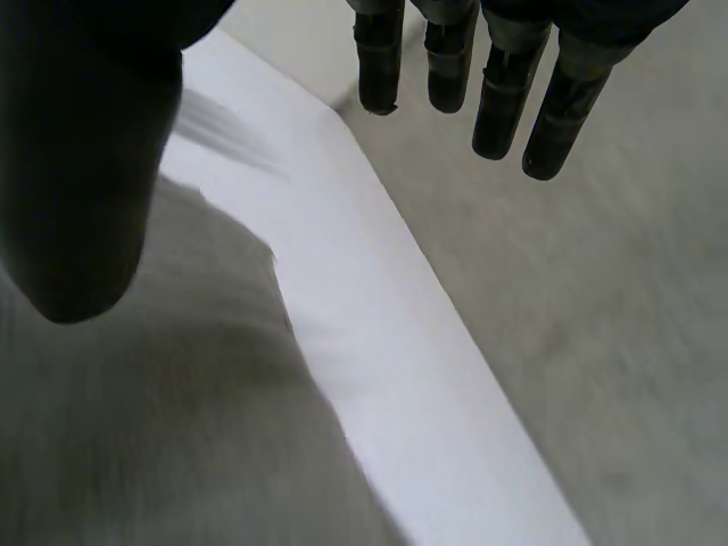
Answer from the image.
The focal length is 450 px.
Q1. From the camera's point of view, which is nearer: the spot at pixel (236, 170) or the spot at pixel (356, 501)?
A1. spot at pixel (356, 501)

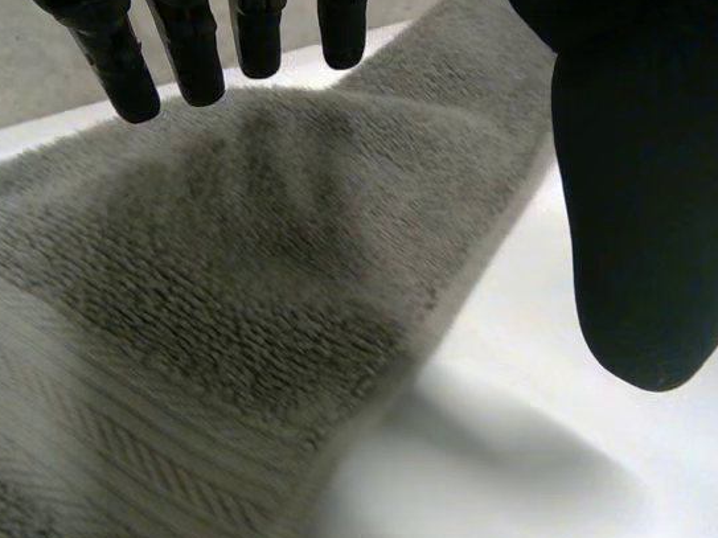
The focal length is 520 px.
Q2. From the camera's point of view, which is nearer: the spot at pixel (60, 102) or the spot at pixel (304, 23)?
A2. spot at pixel (60, 102)

